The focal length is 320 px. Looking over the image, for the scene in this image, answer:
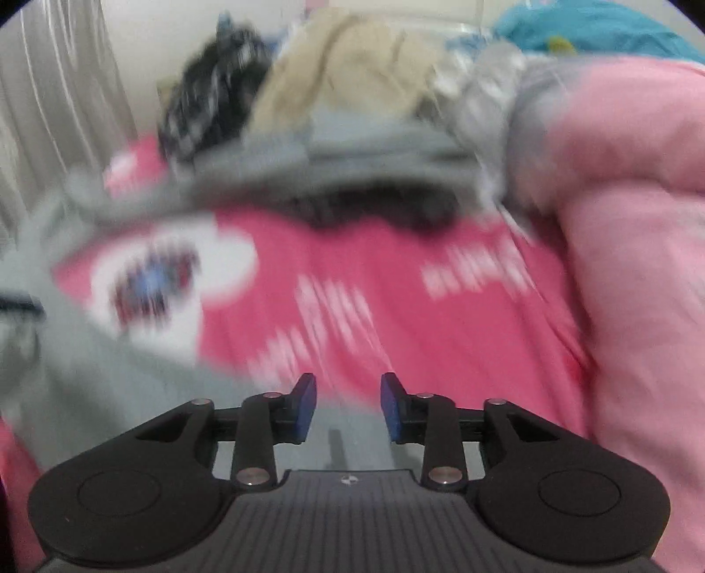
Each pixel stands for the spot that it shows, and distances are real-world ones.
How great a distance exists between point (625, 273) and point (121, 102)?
5.438 feet

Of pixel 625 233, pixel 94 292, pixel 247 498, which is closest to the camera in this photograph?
pixel 247 498

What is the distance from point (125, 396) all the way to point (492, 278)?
33.9 centimetres

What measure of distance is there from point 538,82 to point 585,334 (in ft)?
0.794

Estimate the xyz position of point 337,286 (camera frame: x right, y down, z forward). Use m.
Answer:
(-0.009, -0.008, 0.289)

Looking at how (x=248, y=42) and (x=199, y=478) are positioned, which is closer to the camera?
(x=199, y=478)

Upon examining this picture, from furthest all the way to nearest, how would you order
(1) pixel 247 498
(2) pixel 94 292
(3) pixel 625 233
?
(2) pixel 94 292, (3) pixel 625 233, (1) pixel 247 498

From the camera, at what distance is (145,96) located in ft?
3.647

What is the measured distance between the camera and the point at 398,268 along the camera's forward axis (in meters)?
0.297

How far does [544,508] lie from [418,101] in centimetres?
40.0

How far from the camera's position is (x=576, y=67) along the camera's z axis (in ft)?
0.649

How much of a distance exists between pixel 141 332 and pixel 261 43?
1.427ft

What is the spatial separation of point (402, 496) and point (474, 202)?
13.57 inches

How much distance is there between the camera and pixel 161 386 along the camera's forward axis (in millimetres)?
220

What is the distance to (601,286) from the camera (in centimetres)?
19.5

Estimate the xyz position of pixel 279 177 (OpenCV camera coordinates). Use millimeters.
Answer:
(-76, -131, 343)

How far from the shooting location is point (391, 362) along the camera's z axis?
9.47 inches

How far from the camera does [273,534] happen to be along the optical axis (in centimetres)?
4.0

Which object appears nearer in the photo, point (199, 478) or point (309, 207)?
point (199, 478)

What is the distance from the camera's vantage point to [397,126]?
32.4cm

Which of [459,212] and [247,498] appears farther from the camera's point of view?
[459,212]

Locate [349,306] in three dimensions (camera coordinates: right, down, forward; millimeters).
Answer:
(2, 9, 275)

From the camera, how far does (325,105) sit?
0.365 m
